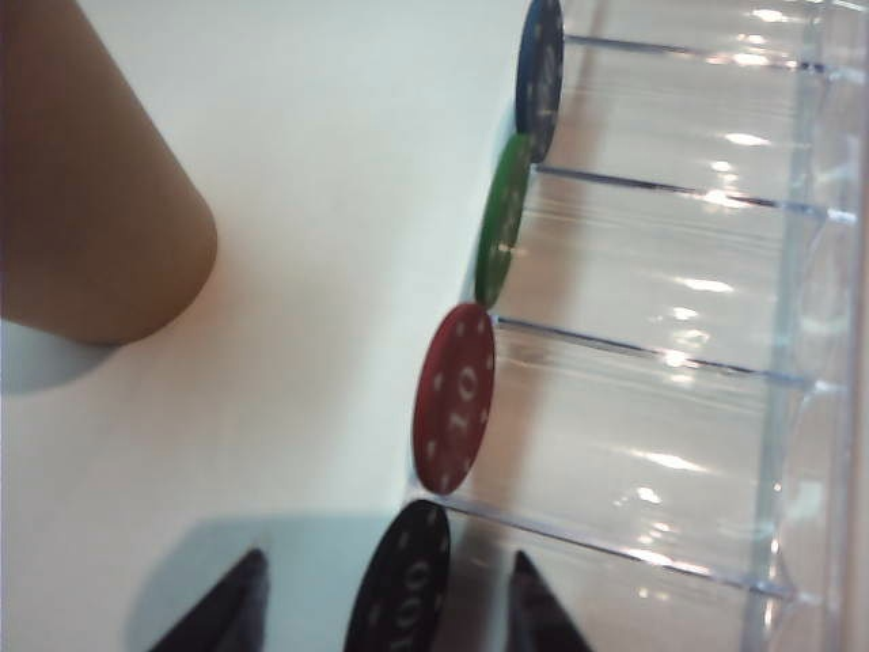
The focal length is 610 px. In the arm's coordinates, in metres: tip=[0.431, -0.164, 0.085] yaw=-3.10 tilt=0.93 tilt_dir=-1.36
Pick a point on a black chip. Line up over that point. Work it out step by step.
Black chip: pixel (401, 582)
Spot straight below the gripper: (392, 575)
Offset right in the image: about 0.000 m
Offset up in the image: about -0.001 m
Image right, in the arm's axes = (cos(yaw), sin(yaw)) = (cos(-3.10), sin(-3.10)) = (-0.999, -0.042)
Image up, in the arm's axes = (-sin(yaw), cos(yaw)) = (0.042, -0.999)
Move = offset right * image right + offset up * image up = 0.000 * (-0.999, -0.042) + (-0.001) * (0.042, -0.999) = (0.000, 0.001) m
Target = tip + move = (0.431, -0.164) + (0.000, 0.001) = (0.431, -0.163) m
Distance to move = sqrt(0.000^2 + 0.001^2) = 0.001 m
Lined up before the move (within 0.02 m)? 0.001 < 0.02, so yes
